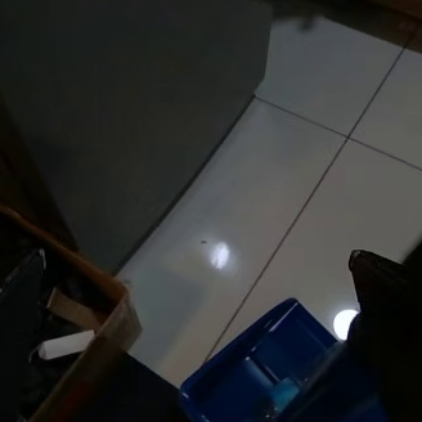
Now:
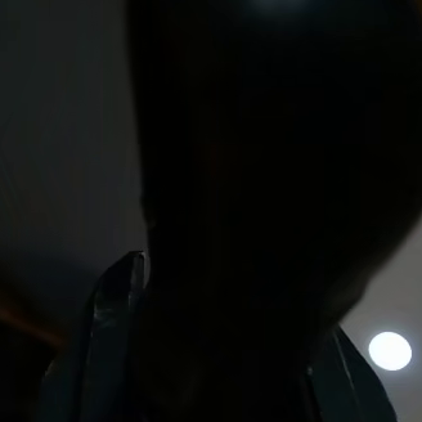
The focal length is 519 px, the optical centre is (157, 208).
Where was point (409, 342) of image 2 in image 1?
hidden
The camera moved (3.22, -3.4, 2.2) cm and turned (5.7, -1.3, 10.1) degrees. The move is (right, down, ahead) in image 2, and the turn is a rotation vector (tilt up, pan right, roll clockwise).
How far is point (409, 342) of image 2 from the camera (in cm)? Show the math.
Match in image 1: hidden, so can't triangulate
Depth by eye ≈ 76.4 cm
